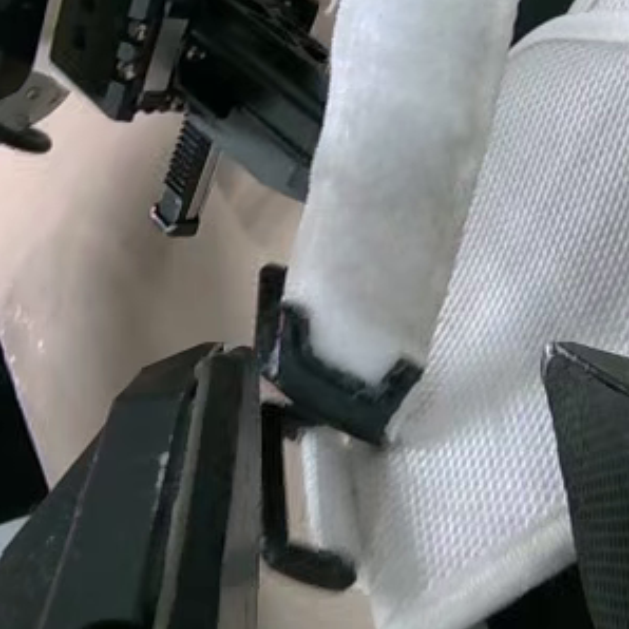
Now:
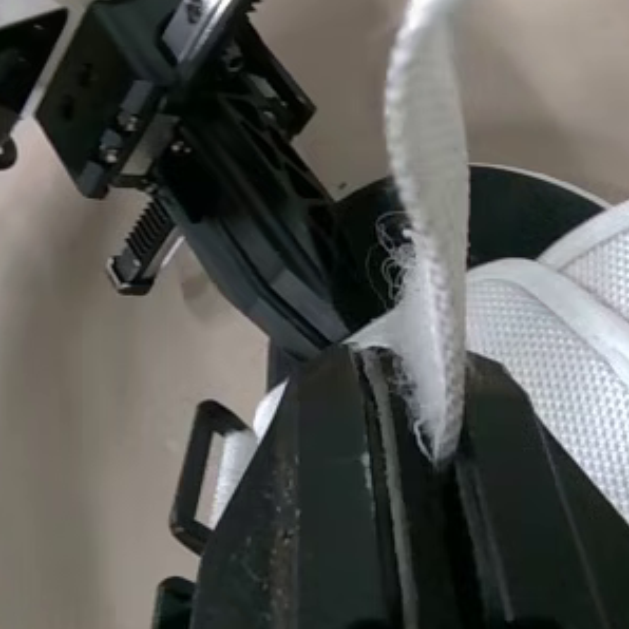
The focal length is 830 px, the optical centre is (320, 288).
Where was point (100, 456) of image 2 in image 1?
hidden
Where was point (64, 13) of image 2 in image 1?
out of view
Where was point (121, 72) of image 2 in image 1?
out of view
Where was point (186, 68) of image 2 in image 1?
out of view
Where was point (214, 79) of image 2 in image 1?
out of view
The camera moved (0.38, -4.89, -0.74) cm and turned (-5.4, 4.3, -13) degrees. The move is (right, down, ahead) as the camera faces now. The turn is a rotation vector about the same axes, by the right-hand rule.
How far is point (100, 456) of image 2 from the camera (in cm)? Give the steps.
Match in image 1: hidden, so can't triangulate
Depth ~ 27.2 cm
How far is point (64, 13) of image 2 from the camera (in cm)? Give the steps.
Match in image 1: out of view, so can't triangulate
Depth ~ 17.9 cm
